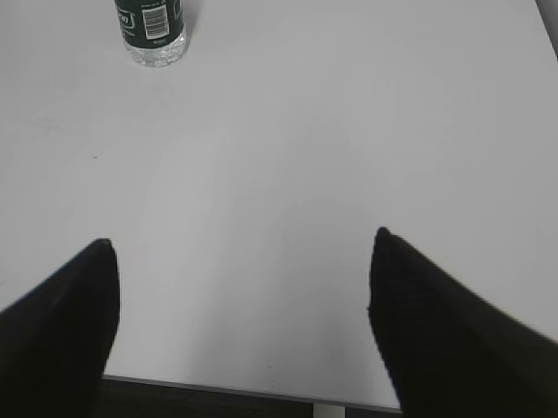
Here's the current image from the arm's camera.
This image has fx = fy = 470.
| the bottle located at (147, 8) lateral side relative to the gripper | left |
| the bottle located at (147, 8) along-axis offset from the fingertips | 32.2 centimetres |
